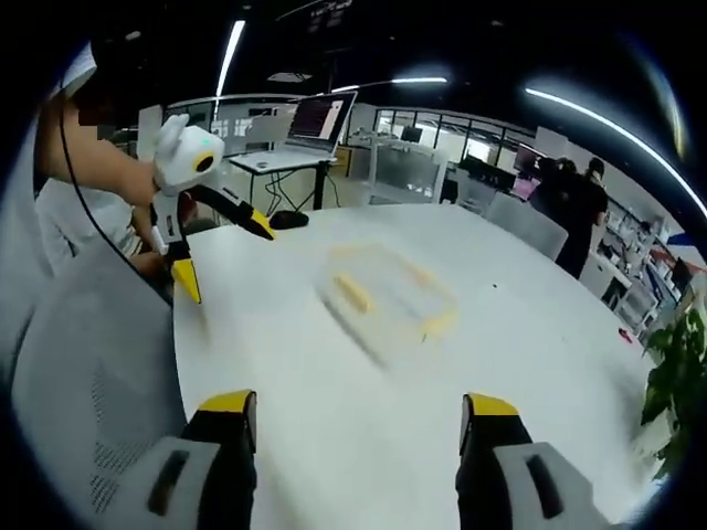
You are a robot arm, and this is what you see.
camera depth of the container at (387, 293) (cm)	39.1
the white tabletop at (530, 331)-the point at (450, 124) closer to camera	white tabletop at (530, 331)
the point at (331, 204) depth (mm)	2851
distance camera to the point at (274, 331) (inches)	11.4
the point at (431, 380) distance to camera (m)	0.258
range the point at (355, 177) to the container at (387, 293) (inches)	182.5
